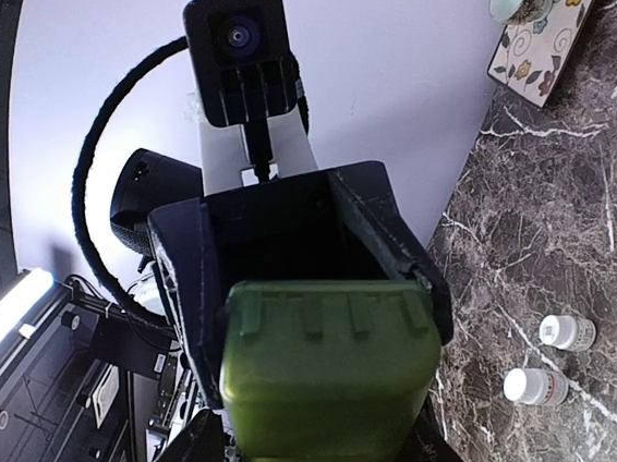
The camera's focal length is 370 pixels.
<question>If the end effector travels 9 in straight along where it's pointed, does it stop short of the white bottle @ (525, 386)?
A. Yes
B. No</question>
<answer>B</answer>
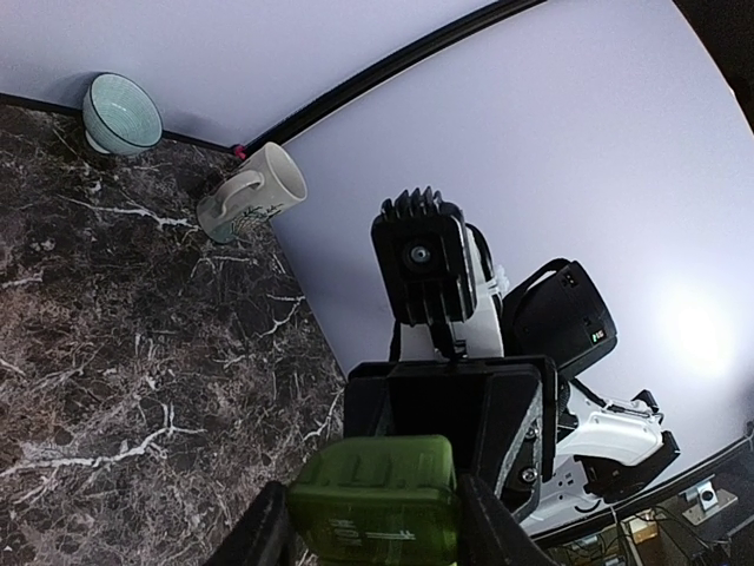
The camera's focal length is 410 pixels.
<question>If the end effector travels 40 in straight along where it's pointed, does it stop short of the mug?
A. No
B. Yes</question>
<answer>A</answer>
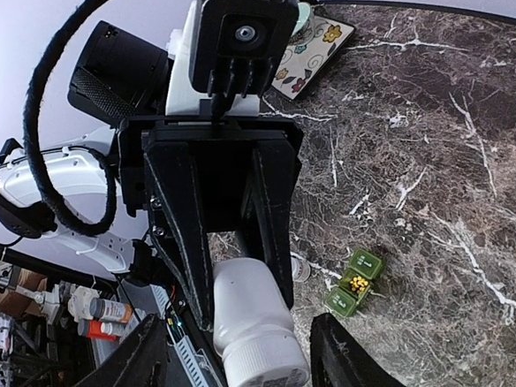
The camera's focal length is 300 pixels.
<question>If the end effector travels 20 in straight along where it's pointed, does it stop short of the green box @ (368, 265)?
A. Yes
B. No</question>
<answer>B</answer>
